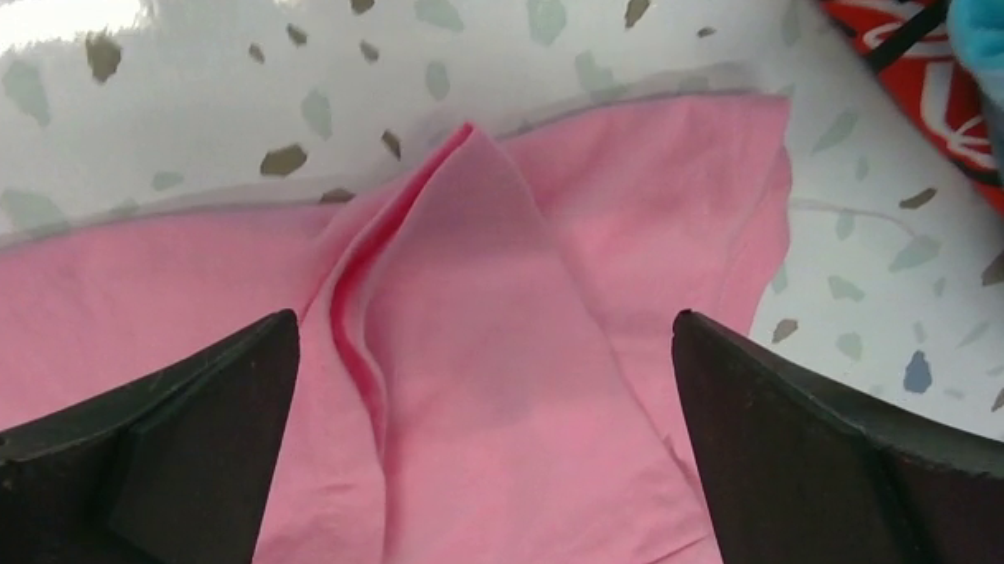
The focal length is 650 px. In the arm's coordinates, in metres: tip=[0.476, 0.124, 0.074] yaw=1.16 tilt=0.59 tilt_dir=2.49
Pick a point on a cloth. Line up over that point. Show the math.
Cloth: at (445, 342)
Where the gripper would land: (457, 255)
Offset right in the image ~ -0.003 m
Offset up in the image ~ -0.032 m
Image right, in the arm's axes = (cos(yaw), sin(yaw)) = (cos(1.16), sin(1.16)) = (0.399, 0.917)
Image up, in the arm's axes = (-sin(yaw), cos(yaw)) = (-0.917, 0.399)
Move = offset right * image right + offset up * image up = -0.003 * (0.399, 0.917) + (-0.032) * (-0.917, 0.399) = (0.028, -0.016) m
Goal = tip + move = (0.476, 0.124) + (0.028, -0.016) = (0.504, 0.108) m
Distance to move = sqrt(0.028**2 + (-0.016)**2) = 0.032 m
Lined up already (within 0.02 m)? 0.032 >= 0.02, so no
